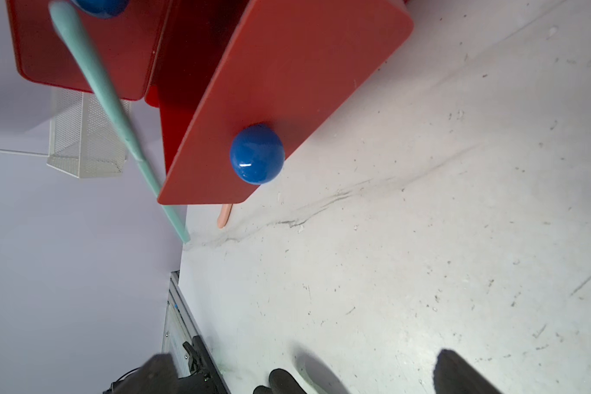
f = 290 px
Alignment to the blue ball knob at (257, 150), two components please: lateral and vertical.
left: 2.3 centimetres, up: 4.2 centimetres
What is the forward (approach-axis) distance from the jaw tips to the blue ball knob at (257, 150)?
8.4 centimetres
